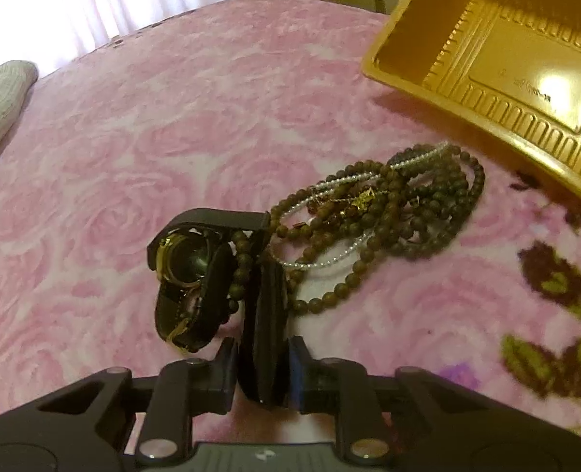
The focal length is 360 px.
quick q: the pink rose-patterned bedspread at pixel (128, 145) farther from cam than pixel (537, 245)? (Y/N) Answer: Y
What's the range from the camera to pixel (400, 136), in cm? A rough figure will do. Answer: That's 29 cm.
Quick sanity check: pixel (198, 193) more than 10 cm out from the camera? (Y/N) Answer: Y
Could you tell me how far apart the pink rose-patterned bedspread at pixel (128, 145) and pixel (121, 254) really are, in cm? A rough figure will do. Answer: Close to 19 cm.
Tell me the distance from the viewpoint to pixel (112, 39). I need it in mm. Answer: The depth is 1426 mm.
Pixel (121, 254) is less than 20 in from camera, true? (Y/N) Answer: Y
